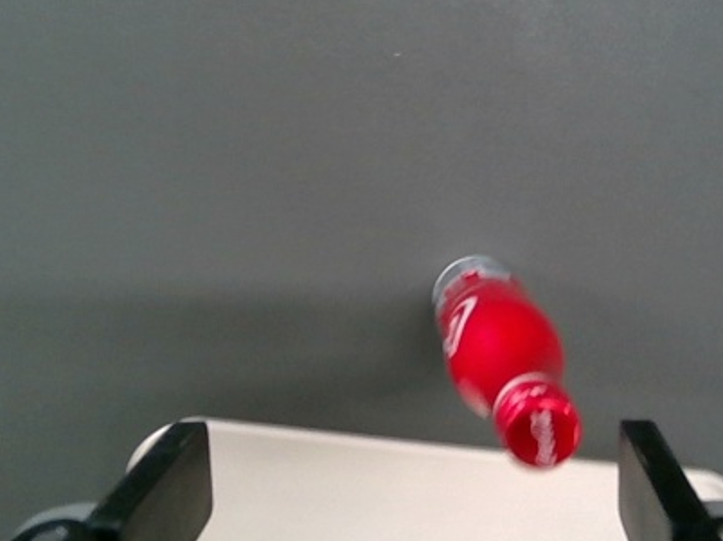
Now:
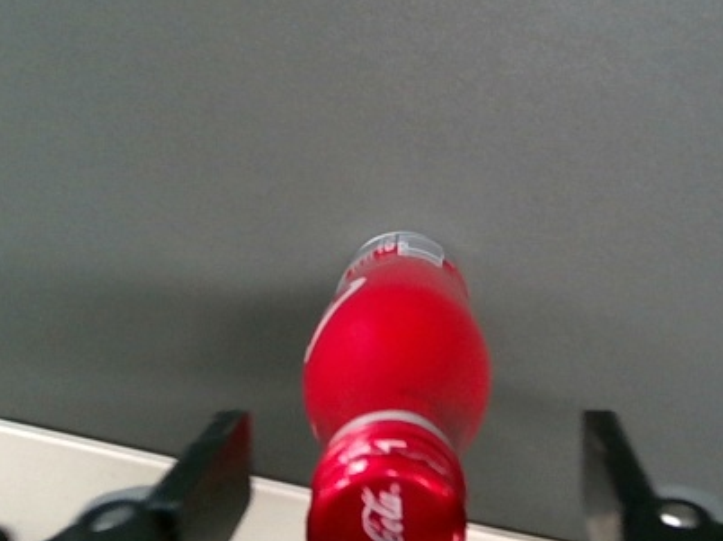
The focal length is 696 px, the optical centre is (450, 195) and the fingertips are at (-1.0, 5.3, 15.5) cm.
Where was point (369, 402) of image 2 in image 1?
[511, 372]
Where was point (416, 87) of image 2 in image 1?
[472, 152]
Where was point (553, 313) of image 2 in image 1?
[584, 300]
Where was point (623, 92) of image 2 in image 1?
[617, 141]
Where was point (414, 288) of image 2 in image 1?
[510, 302]
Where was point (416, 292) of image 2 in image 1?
[512, 304]
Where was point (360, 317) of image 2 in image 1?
[485, 324]
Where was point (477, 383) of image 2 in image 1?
[559, 354]
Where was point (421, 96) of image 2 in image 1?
[476, 158]
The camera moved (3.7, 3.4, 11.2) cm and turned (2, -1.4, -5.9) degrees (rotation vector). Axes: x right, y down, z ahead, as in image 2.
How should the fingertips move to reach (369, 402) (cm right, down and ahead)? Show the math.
Match in image 1: (511, 372)
Lens distortion: small
With the camera's turn undone = (511, 372) rotated by (-2, 1.4, 5.9) degrees = (509, 405)
Shift in x = 509 - 369 = 140 px
Pixels from centre = 509 - 450 = 59 px
Depth = (focal length · move right - pixels from centre · move ahead) / shift = (696 · 3.7 - 59 · 11.2) / 140 = (2575.2 - 660.8) / 140 = 1914.4 / 140 = 13.7 cm
Right of the camera = (x - centre x) · depth / focal length = (369 - 450) · 13.7 / 696 = -1.6 cm
Down from the camera = (y - centre y) · depth / focal length = (402 - 195) · 13.7 / 696 = 4.1 cm
From the fingertips = (right, down, depth) - fingertips = (-1.6, 4.1, 13.7) - (-1.0, 5.3, 15.5) = (-0.6, -1.2, -1.8) cm
Is that point where the fingertips would close? maybe
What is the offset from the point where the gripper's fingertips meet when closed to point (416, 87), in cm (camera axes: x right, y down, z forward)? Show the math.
Match in image 1: (472, 152)
Lens distortion: small
With the camera's turn undone = (472, 152) rotated by (-2, 1.4, 5.9) degrees = (492, 180)
Shift in y = 180 - 87 = 93 px
Pixels from centre = 180 - 195 = -15 px
Depth = (focal length · move down - pixels from centre · move ahead) / shift = (696 · 3.4 - (-15) · 11.2) / 93 = (2366.4 - (-168)) / 93 = 2534.4 / 93 = 27.3 cm
Right of the camera = (x - centre x) · depth / focal length = (416 - 450) · 27.3 / 696 = -1.3 cm
Down from the camera = (y - centre y) · depth / focal length = (87 - 195) · 27.3 / 696 = -4.2 cm
From the fingertips = (right, down, depth) - fingertips = (-1.3, -4.2, 27.3) - (-1.0, 5.3, 15.5) = (-0.3, -9.5, 11.8) cm
Is that point where the fingertips would close? no
